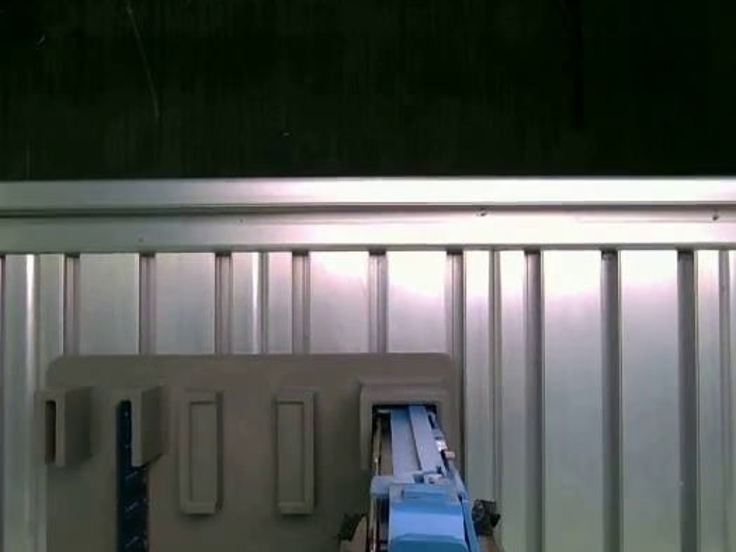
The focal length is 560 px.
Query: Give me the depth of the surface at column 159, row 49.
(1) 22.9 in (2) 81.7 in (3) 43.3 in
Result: 3
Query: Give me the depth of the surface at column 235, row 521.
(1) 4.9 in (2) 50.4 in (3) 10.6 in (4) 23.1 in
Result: 3
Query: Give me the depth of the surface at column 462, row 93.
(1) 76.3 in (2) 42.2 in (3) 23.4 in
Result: 2
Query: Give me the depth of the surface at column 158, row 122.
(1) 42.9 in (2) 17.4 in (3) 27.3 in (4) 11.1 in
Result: 1
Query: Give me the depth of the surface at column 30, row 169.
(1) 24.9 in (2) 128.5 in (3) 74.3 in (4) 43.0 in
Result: 4
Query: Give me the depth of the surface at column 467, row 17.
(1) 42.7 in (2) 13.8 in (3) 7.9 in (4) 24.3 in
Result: 1
